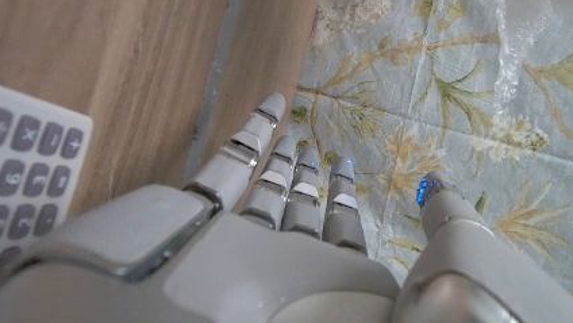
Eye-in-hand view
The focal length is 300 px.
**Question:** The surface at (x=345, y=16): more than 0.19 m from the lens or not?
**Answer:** Yep.

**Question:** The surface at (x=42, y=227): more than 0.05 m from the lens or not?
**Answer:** Yep.

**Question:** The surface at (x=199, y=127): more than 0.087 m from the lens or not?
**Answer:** Yep.

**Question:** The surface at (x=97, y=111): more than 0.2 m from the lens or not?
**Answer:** Nope.

